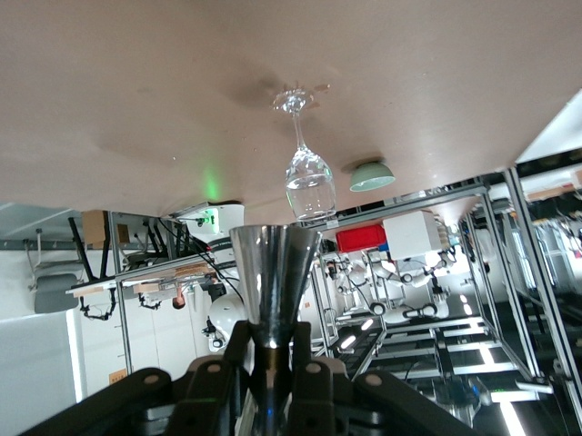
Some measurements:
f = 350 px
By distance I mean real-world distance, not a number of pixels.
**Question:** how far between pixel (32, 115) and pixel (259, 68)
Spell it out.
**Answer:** Thirty-one centimetres

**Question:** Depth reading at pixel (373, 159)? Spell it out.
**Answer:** One hundred centimetres

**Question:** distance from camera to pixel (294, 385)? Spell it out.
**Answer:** Eleven centimetres

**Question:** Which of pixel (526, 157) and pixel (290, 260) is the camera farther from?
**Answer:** Pixel (526, 157)

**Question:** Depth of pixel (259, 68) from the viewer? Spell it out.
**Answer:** Forty-seven centimetres

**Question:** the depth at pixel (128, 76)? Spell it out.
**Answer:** Forty-four centimetres

